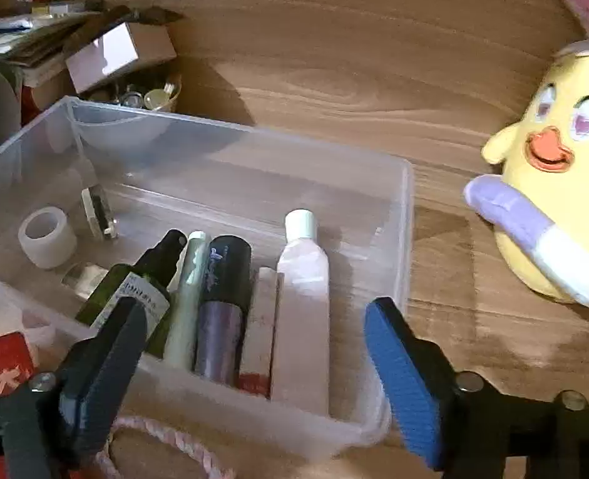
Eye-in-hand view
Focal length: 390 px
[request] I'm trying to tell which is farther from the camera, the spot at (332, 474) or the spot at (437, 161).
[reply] I think the spot at (437, 161).
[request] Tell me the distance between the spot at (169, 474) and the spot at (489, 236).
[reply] Close to 27.9 cm.
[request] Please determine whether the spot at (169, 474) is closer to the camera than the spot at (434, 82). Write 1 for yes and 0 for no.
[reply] 1
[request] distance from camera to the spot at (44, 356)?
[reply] It's 18.6 cm away.
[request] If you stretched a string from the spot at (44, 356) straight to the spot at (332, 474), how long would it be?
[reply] ~17.2 cm
